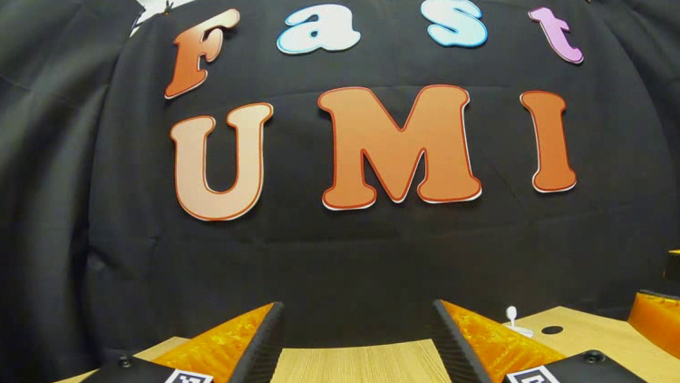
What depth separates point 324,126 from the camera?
48.7 cm

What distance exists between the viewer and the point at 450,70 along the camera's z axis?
0.483 m

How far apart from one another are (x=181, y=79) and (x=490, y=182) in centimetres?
66.5

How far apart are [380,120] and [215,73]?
36.1 centimetres

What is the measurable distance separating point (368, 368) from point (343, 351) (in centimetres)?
7.2

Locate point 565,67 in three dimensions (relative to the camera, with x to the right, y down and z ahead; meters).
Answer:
(0.544, -0.348, 0.484)

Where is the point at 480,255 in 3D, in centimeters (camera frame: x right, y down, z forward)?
(24.5, 12.7, 45.2)

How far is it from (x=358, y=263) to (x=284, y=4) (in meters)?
0.657

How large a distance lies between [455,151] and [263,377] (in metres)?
0.467

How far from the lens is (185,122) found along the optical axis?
1.646 feet

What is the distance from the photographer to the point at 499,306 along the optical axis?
446mm

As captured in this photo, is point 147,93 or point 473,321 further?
point 147,93

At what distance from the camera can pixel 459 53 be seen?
1.598ft

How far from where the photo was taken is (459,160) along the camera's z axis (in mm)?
462

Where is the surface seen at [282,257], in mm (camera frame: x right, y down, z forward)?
(-97, 124, 465)

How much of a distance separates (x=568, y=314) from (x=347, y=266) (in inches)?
19.51

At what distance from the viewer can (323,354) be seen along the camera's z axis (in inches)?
17.59

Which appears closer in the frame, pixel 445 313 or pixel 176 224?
pixel 445 313

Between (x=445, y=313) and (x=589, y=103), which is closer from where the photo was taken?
(x=445, y=313)

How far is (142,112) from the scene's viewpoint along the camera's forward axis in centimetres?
49.3

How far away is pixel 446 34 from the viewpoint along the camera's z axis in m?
0.487
